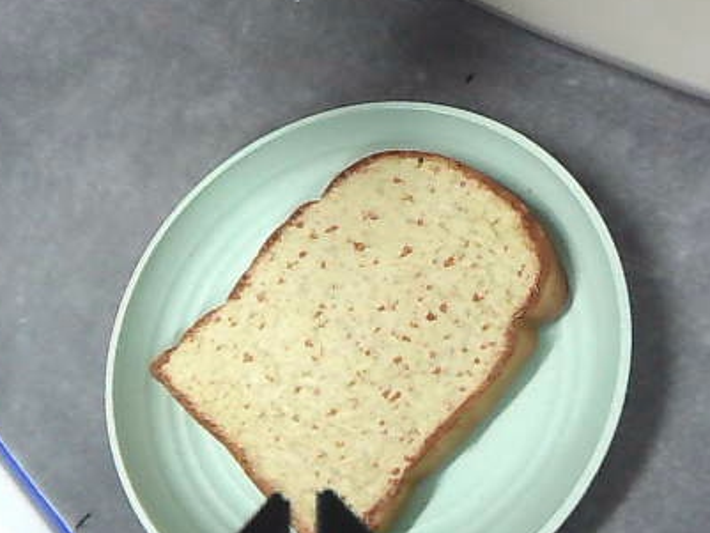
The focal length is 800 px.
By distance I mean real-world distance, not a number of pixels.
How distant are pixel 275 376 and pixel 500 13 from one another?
0.172 metres

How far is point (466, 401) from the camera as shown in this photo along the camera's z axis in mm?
267

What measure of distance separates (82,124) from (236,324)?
0.172 meters

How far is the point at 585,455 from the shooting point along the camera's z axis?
0.257 metres

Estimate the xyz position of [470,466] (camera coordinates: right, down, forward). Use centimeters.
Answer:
(4.1, 7.1, 28.0)

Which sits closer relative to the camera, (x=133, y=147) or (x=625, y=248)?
(x=625, y=248)

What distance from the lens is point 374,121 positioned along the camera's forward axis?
32.7cm

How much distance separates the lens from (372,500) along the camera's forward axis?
0.267m

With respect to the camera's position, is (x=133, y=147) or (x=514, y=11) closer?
(x=514, y=11)

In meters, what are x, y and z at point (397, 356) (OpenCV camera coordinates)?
(0.015, 0.032, 0.284)

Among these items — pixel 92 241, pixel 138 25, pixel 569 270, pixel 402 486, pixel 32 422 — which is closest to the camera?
pixel 402 486

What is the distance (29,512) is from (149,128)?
0.194 meters

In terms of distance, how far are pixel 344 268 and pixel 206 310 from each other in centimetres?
6.7

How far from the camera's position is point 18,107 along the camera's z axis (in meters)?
0.443

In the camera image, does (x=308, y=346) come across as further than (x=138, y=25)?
No

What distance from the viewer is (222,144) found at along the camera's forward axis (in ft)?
1.258

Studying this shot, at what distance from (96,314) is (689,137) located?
0.853 feet

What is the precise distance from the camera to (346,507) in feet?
0.368

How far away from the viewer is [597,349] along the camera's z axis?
0.919 ft

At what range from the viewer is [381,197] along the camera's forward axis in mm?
314

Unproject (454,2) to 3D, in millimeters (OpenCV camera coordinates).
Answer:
(43, -117, 370)

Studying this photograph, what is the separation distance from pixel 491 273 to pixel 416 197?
1.77 inches

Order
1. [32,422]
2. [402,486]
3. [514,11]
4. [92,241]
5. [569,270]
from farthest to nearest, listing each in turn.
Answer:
[92,241], [32,422], [514,11], [569,270], [402,486]
